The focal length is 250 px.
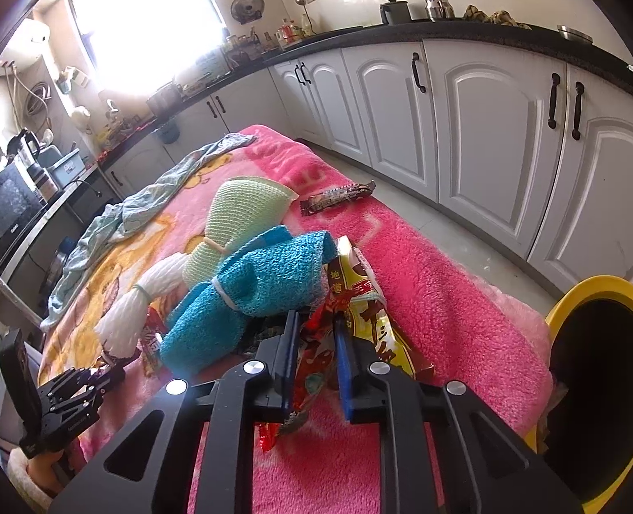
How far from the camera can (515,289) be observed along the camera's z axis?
2.059 ft

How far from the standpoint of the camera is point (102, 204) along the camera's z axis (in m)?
1.178

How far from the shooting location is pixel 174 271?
0.757 ft

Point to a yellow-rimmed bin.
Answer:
(581, 300)

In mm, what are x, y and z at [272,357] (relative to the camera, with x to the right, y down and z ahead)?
(-16, 37, 88)

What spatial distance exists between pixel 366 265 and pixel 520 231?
0.680 metres

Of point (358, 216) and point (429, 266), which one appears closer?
point (429, 266)

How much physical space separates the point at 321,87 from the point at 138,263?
1.115m

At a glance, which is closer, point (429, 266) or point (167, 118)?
point (429, 266)

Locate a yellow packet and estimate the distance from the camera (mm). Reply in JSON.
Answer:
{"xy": [367, 316], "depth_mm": 149}

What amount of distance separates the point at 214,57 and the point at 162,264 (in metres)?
2.106

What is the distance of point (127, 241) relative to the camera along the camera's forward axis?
41.9 cm

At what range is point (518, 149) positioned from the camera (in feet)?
1.374

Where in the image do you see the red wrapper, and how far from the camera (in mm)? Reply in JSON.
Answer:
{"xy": [310, 365], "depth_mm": 121}

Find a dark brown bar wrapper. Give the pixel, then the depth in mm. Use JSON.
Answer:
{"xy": [338, 197], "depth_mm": 258}

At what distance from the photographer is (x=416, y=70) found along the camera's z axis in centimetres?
52.3

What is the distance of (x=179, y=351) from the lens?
0.160 m

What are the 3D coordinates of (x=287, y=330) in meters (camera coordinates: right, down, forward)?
(-0.012, 0.031, 0.103)

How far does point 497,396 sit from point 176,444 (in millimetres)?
161

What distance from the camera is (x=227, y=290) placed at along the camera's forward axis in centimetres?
16.6
